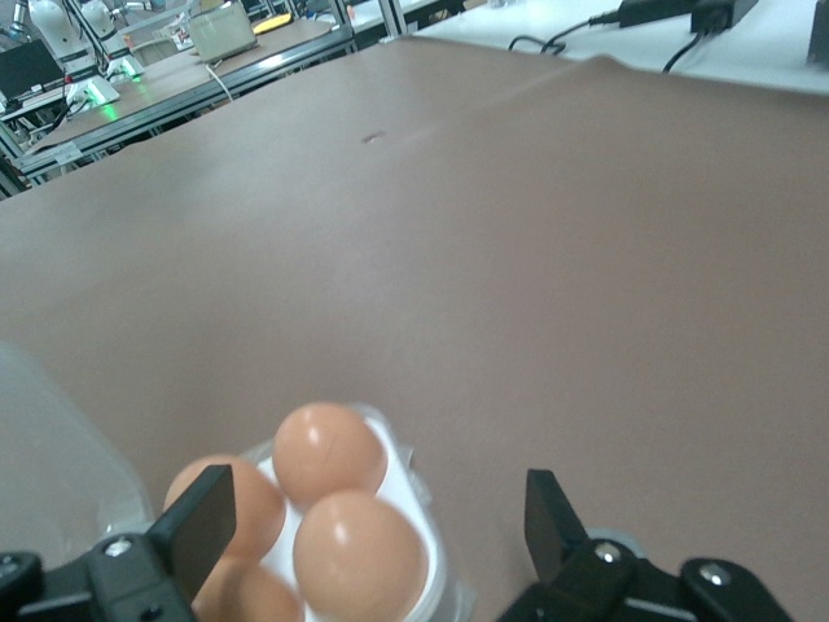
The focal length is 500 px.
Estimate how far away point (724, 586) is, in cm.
9.5
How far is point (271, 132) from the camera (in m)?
0.819
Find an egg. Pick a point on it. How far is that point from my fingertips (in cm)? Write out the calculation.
Where the fingertips would meet: pixel (384, 495), depth ≈ 16.4 cm
Egg: pixel (360, 563), depth ≈ 14.8 cm
Ahead = object depth - fingertip depth = 14.8 - 16.4 = -1.6 cm
Right of the fingertips ≈ -0.6 cm
Down from the fingertips ≈ 1.5 cm
Distance = sqrt(ahead^2 + right^2 + down^2) = sqrt((-1.6)^2 + (-0.6)^2 + 1.5^2) = 2.3 cm
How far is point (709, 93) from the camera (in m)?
0.445
